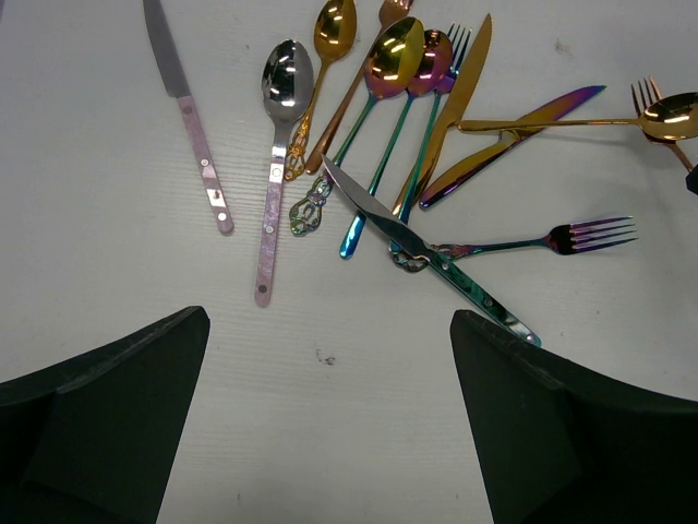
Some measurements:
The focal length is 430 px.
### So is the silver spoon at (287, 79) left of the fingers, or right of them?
left

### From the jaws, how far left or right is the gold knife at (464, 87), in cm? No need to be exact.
right by 11 centimetres

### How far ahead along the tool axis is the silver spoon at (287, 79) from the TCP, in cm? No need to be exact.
24 centimetres

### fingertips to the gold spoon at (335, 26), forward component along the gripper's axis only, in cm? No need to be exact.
29 centimetres

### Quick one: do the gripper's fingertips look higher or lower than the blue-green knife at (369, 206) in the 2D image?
lower

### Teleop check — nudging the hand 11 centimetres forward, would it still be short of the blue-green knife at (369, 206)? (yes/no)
yes

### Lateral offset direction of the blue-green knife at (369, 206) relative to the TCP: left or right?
right

